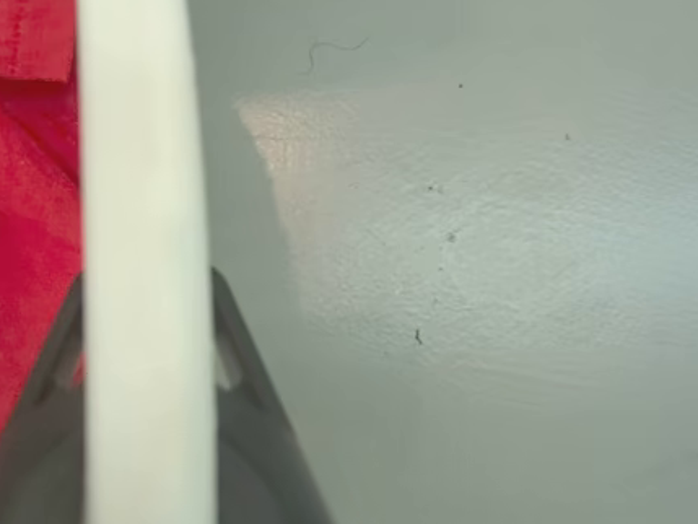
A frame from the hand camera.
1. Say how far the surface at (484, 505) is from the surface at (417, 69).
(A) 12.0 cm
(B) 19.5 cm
(A) 12.0 cm
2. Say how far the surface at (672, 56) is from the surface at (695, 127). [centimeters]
2.0 cm.
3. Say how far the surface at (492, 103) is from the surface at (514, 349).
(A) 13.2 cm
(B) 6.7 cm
(B) 6.7 cm
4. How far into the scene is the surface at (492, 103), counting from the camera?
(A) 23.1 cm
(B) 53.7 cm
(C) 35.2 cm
(A) 23.1 cm
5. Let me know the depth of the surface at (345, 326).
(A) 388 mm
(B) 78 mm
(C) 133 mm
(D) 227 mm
(D) 227 mm
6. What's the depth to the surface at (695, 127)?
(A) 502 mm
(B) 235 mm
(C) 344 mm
(B) 235 mm
